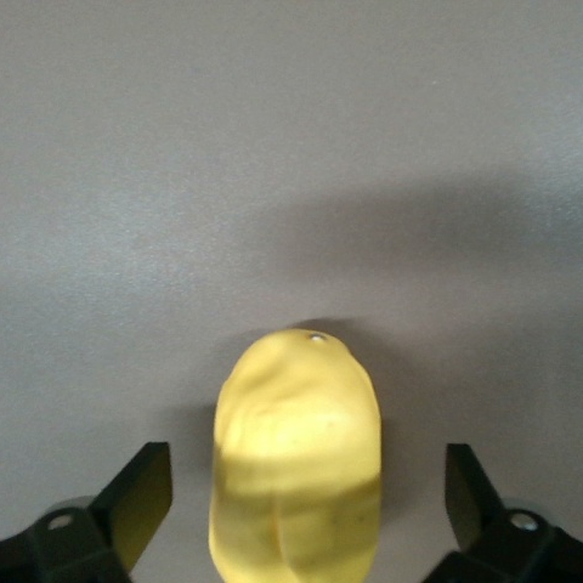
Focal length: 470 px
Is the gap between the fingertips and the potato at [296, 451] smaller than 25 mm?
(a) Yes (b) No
(b)
